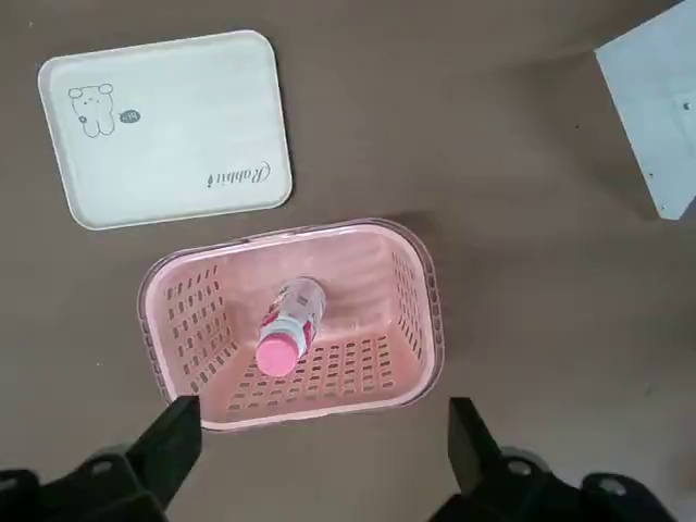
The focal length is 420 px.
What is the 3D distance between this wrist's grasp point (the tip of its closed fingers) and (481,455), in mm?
65

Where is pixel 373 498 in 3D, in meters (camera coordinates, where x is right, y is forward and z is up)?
(0.037, 0.658, -0.364)

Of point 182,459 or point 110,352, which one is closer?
point 182,459

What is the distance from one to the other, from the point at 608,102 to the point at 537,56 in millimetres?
110

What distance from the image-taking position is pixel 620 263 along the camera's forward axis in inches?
22.71

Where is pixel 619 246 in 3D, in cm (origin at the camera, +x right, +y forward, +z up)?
(36.8, 57.2, 2.8)

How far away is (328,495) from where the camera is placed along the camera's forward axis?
2.160 ft

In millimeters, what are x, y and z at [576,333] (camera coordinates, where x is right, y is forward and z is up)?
(324, 598, -95)

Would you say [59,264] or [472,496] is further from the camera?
[59,264]

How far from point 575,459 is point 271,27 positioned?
75.0 cm

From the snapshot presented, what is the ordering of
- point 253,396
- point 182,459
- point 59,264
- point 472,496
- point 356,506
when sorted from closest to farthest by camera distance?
point 472,496
point 182,459
point 253,396
point 59,264
point 356,506

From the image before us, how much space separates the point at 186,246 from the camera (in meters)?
0.583

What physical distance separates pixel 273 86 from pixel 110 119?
220 millimetres

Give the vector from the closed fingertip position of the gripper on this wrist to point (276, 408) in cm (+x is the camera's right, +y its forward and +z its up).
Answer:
(-7.2, 30.8, -10.5)

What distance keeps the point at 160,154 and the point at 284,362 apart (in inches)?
13.57

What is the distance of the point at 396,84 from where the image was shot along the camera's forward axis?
0.537 metres

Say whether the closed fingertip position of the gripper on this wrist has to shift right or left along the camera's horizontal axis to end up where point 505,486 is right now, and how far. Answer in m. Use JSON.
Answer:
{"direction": "right", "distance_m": 0.041}

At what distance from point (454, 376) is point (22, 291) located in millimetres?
635

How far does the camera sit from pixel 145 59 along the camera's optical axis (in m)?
0.533

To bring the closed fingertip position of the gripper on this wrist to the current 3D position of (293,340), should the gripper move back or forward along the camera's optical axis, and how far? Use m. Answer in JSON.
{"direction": "forward", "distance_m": 0.248}

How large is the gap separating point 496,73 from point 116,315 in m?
0.615

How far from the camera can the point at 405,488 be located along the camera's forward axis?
2.143 feet

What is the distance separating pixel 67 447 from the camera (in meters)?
0.648

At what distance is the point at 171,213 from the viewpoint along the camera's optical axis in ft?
1.875

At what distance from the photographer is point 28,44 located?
0.537 metres

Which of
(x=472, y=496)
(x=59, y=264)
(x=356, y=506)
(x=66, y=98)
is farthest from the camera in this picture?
(x=356, y=506)
